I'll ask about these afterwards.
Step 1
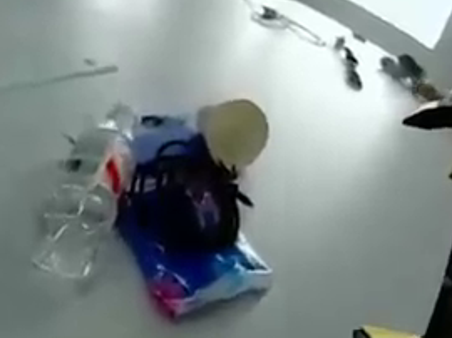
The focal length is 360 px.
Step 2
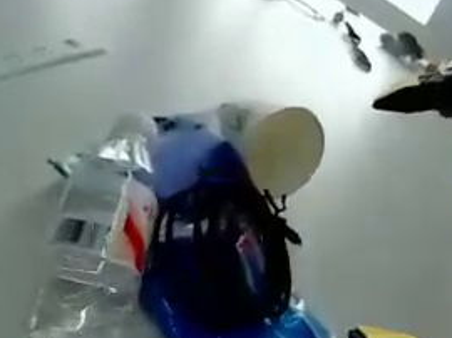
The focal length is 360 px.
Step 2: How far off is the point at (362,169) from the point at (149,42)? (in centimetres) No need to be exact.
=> 33 cm
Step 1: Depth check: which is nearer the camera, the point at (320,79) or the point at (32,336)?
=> the point at (32,336)
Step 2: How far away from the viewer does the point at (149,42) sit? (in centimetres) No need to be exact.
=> 47 cm
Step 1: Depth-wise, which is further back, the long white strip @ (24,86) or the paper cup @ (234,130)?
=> the long white strip
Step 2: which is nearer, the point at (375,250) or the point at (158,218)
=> the point at (158,218)
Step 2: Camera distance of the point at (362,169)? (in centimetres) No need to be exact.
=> 43 cm
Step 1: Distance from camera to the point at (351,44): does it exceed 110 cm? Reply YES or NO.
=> YES
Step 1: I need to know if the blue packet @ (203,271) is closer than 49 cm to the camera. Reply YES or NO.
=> YES
